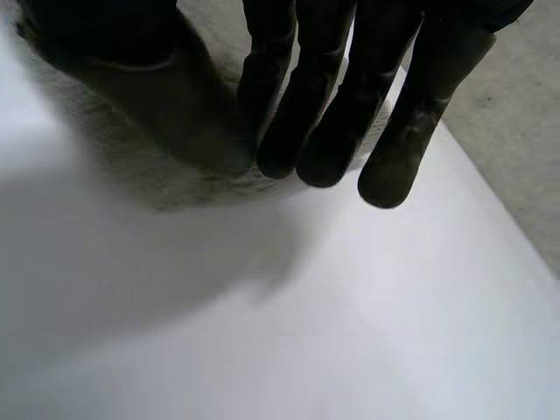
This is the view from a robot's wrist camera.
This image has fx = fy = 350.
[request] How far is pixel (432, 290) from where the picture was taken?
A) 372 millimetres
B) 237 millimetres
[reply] B) 237 millimetres
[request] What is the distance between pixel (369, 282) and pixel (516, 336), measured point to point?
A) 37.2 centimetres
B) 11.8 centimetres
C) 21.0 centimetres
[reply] C) 21.0 centimetres
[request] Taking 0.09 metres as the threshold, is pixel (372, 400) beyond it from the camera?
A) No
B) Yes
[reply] B) Yes
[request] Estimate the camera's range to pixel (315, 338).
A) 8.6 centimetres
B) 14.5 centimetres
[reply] B) 14.5 centimetres
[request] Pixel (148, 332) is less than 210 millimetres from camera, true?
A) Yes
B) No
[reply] A) Yes
